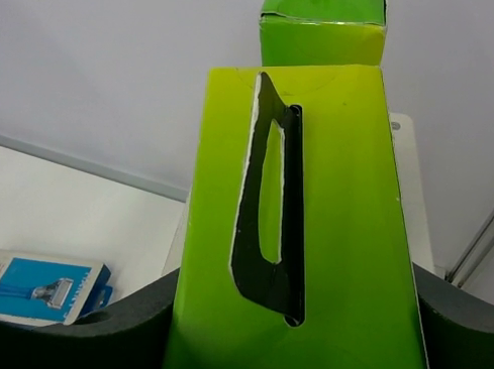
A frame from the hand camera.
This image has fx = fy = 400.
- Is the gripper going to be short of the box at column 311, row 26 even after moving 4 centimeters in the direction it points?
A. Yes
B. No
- A. Yes
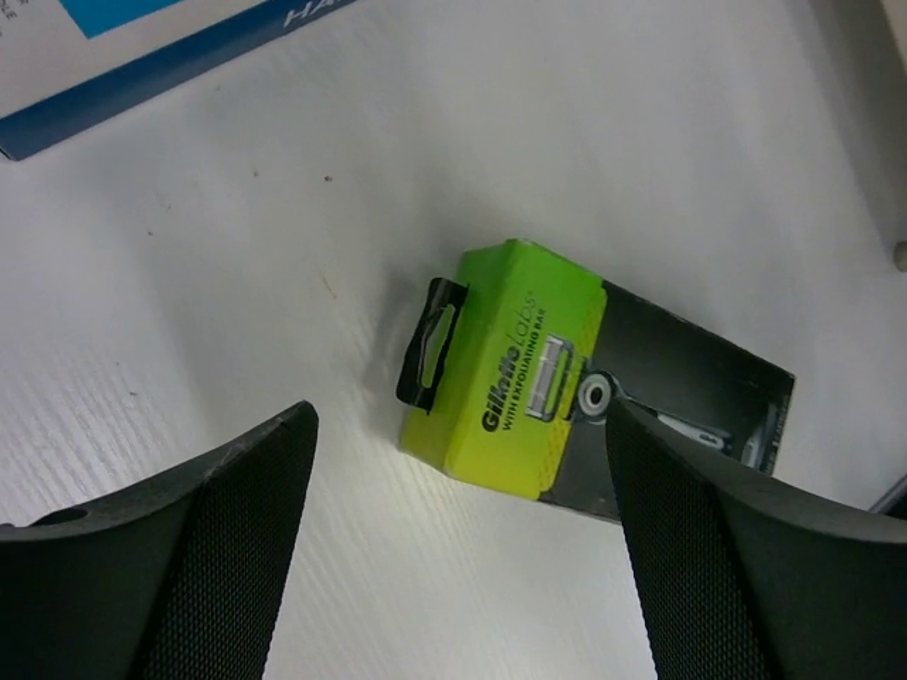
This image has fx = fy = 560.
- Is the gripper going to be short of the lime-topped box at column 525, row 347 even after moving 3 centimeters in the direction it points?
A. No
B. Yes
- B. Yes
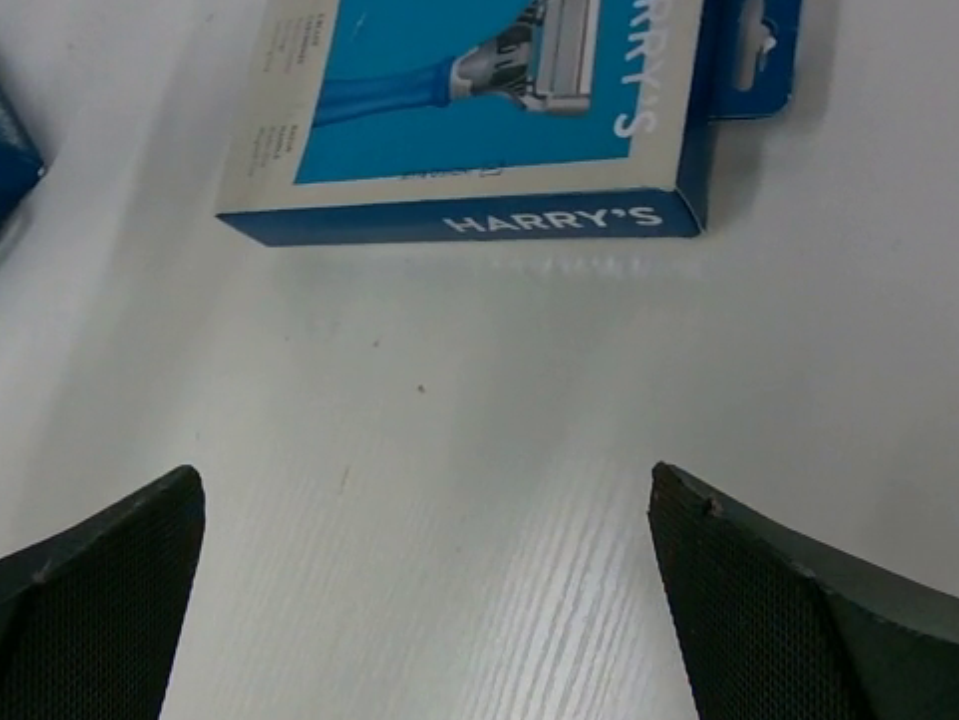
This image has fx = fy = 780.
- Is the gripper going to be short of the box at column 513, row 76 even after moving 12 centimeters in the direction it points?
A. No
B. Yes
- B. Yes
